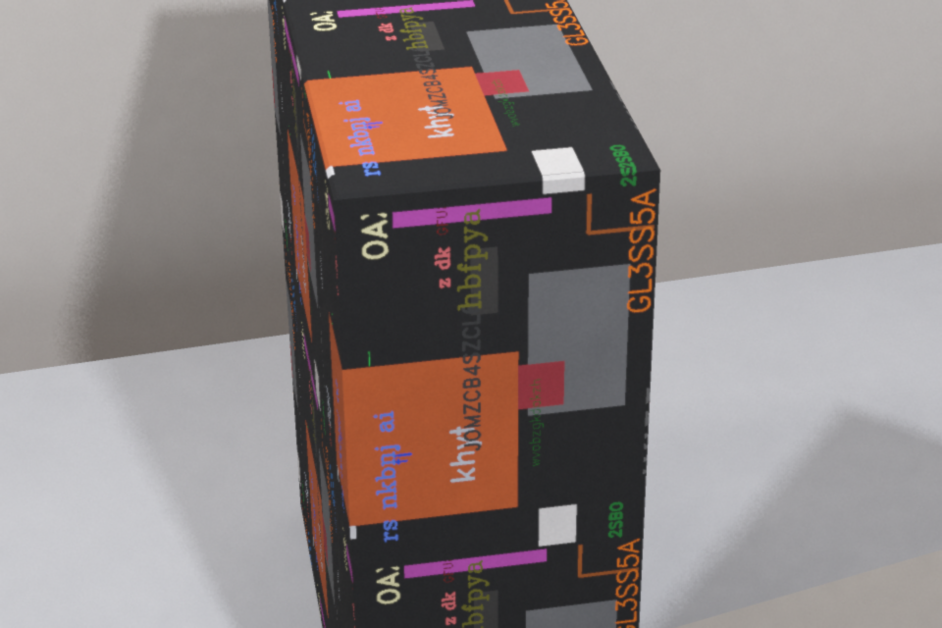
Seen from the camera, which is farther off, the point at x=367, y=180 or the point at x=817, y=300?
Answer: the point at x=817, y=300
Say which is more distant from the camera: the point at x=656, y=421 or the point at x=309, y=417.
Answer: the point at x=656, y=421
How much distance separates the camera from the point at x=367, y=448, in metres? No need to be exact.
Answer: 0.44 m
